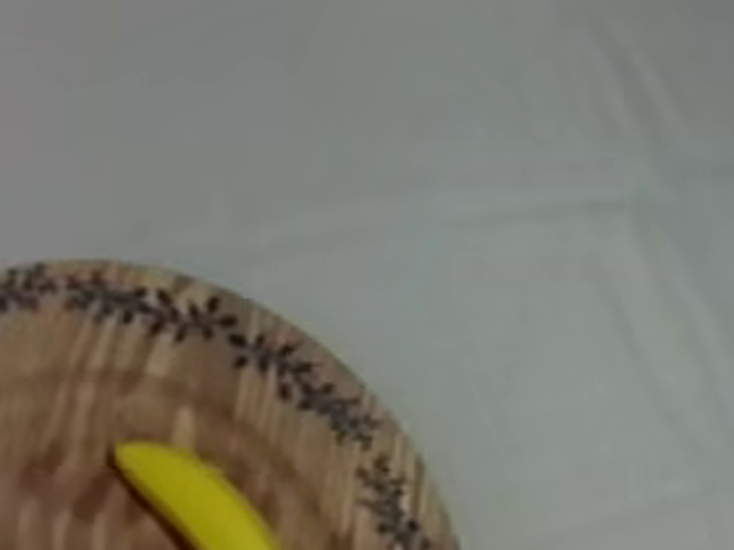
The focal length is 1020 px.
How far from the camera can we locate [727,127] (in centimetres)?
61.9

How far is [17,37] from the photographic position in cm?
54.2

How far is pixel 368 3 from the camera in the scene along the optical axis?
0.602 m

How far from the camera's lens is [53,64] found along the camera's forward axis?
1.783 ft

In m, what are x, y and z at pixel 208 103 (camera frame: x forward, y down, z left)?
(0.554, -0.095, 0.089)

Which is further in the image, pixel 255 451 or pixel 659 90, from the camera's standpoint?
pixel 659 90

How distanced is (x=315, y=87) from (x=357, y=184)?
0.224 feet

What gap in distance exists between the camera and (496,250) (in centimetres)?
53.9

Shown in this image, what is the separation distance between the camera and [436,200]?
0.547m

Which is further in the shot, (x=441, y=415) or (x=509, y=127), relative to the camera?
(x=509, y=127)

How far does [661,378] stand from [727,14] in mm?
295

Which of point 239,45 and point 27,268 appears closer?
point 27,268

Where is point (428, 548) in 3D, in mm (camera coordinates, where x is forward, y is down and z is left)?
(450, 124, -27)

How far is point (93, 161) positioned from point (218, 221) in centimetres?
7.7

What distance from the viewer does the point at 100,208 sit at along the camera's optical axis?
51.4cm

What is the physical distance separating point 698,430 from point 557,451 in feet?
0.279

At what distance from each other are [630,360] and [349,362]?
152 mm

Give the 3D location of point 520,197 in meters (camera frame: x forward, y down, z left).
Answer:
(0.558, -0.043, -0.085)

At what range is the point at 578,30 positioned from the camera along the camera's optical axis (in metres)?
0.626

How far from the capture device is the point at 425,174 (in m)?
0.554

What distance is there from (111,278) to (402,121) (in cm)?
18.8
